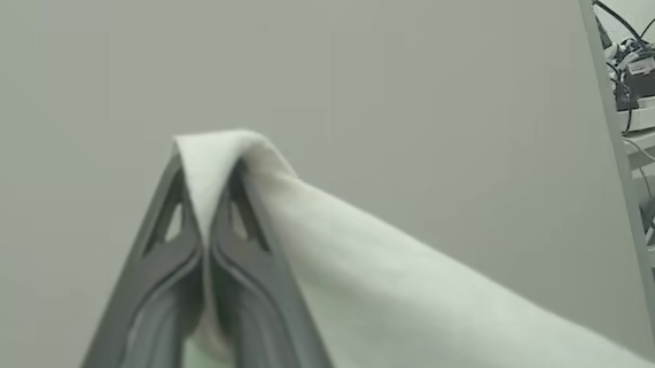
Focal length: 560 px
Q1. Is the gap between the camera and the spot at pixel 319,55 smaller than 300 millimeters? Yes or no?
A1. no

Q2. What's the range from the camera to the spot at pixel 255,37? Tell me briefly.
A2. Around 563 millimeters.

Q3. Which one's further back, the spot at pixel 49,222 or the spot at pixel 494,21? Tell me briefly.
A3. The spot at pixel 494,21 is further away.

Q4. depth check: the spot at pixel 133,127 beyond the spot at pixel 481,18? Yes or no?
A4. no

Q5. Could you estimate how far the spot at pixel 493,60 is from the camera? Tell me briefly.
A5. I'd estimate 738 millimeters.

